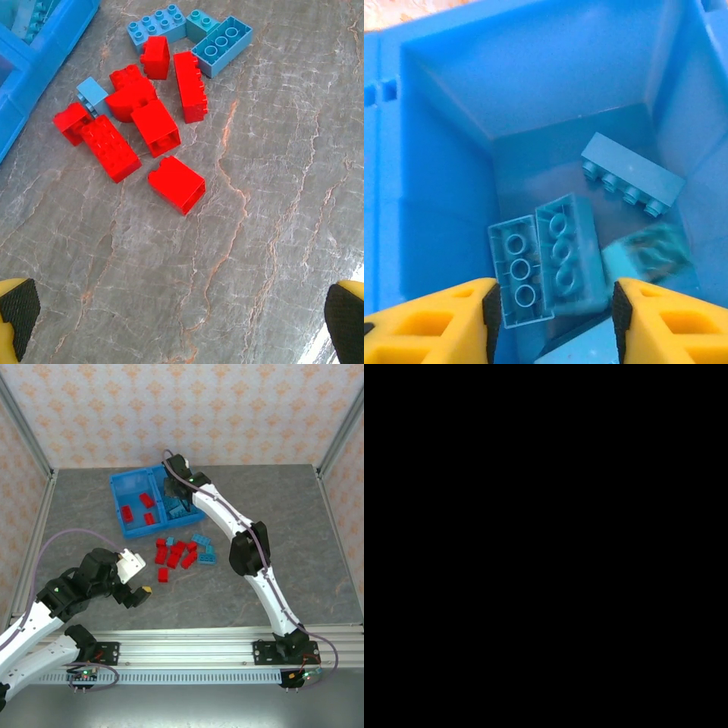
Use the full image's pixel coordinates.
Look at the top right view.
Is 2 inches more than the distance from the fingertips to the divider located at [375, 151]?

no

